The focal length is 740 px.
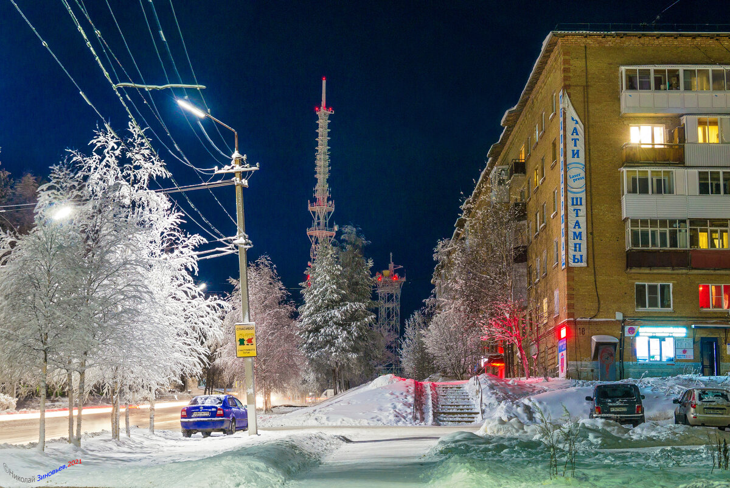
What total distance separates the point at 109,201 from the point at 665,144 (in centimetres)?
3136

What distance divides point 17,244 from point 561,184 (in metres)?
30.5

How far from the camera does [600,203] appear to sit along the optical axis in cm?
4003

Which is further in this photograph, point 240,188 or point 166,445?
point 240,188

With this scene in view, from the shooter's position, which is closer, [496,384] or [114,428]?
[114,428]

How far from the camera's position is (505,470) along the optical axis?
11586mm

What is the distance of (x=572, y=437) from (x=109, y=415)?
2828 centimetres

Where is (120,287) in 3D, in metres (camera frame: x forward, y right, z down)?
(18.34, -6.08, 1.09)

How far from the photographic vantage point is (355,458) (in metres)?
16.1

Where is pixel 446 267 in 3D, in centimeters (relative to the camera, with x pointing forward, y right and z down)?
(6381, 707, 200)

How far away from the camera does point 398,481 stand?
11.8 metres

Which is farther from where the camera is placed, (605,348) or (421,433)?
(605,348)

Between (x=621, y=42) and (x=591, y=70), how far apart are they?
7.69ft

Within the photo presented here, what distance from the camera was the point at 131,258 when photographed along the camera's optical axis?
18953 mm

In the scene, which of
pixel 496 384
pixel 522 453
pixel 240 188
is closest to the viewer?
pixel 522 453

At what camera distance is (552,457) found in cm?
1145

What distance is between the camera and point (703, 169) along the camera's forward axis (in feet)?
130

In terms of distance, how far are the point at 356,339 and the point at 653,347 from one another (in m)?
22.0

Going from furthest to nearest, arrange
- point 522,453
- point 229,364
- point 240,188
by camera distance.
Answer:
point 229,364 → point 240,188 → point 522,453

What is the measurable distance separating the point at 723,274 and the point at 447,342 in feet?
118

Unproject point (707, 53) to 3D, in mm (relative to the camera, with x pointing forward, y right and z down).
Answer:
(41344, 19155, -10624)

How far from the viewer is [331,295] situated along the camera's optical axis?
54812 millimetres

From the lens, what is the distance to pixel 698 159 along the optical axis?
39812 mm
